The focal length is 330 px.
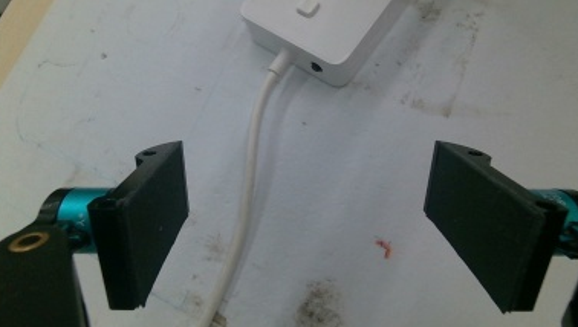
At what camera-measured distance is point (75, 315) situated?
48 mm

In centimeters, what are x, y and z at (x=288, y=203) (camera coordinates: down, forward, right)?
(2.6, 21.3, -0.1)

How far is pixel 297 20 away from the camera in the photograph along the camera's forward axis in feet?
0.69

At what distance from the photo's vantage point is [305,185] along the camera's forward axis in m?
0.21

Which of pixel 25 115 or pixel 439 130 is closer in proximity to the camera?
pixel 439 130

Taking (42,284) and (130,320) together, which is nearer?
(42,284)

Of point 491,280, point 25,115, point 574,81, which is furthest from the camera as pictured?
point 25,115

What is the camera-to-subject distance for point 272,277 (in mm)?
204

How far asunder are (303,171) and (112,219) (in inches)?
6.06

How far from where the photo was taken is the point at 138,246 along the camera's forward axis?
0.08m

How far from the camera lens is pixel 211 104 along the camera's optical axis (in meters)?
0.24

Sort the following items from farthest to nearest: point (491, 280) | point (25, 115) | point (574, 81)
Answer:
point (25, 115), point (574, 81), point (491, 280)

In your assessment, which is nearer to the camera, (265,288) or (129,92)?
(265,288)

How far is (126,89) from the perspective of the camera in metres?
0.26

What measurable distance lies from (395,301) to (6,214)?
0.973 ft

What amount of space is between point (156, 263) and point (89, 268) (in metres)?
0.18

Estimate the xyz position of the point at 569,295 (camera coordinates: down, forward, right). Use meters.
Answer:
(0.067, 0.173, 0.141)

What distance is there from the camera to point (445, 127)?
0.20 m

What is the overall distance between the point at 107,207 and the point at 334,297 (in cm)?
15.6

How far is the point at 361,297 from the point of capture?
0.19 meters

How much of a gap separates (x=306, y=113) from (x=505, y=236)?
0.528 ft

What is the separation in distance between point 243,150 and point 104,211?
0.526ft

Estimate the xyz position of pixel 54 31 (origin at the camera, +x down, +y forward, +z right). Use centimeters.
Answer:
(-12.3, 29.6, -21.8)
